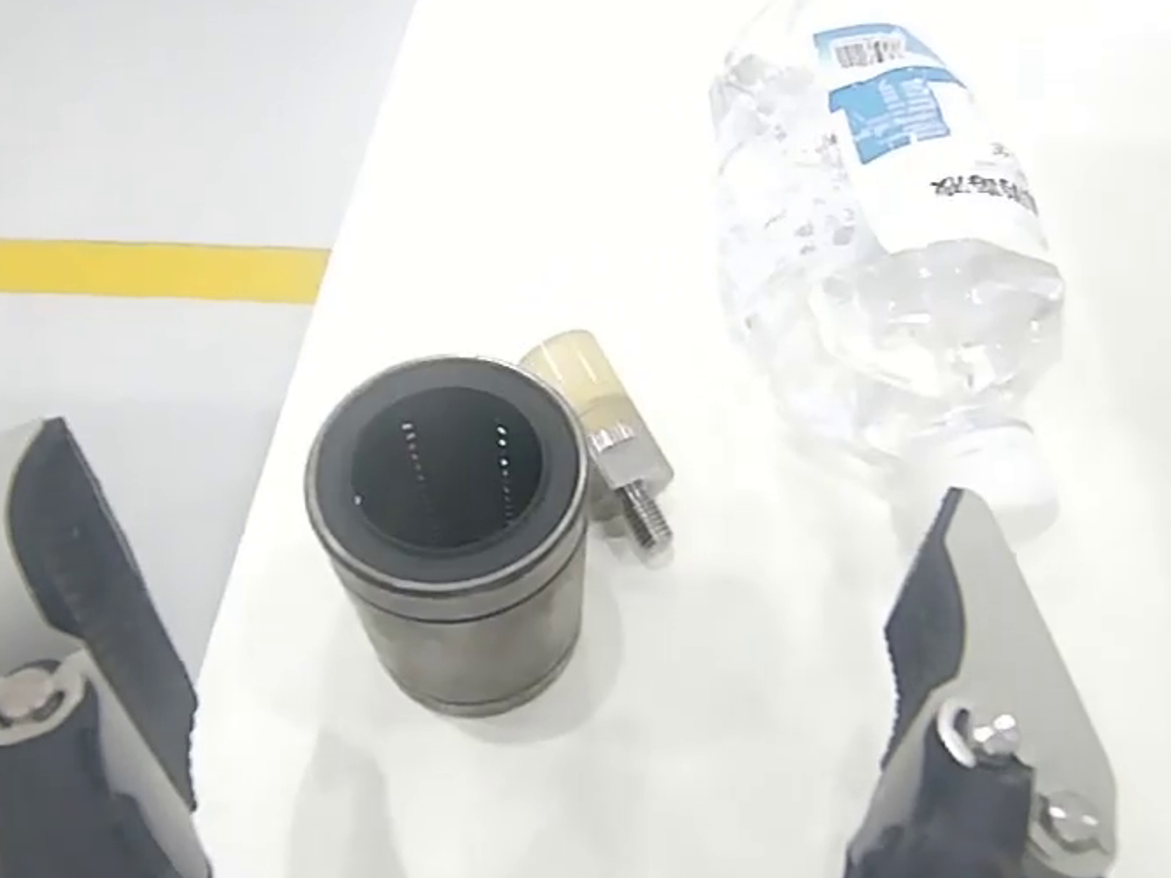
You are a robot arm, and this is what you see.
Prompt: Putting the bottle at [887, 274] and the cylinder at [451, 467] in a lunchbox without changing their sideways order in the image, on which side does the cylinder at [451, 467] end up: right or left?
Response: Left

Prompt: Approaching the bottle at [887, 274] to sweep it over to the cylinder at [451, 467]: come at it from the right or left, in camera terms?
Response: Right

